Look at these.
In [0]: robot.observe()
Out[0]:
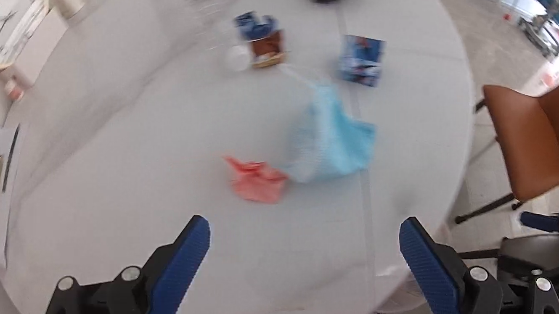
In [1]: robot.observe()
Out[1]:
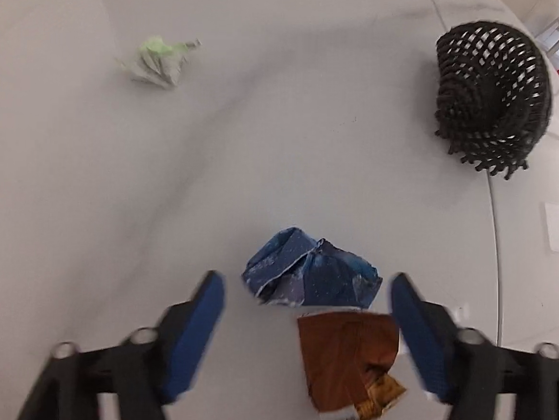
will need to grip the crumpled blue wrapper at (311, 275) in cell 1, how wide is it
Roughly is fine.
Approx. 31mm.
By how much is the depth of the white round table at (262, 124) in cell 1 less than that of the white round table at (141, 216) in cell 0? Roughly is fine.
73mm.
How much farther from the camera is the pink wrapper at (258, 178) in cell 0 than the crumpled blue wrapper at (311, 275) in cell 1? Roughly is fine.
136mm.
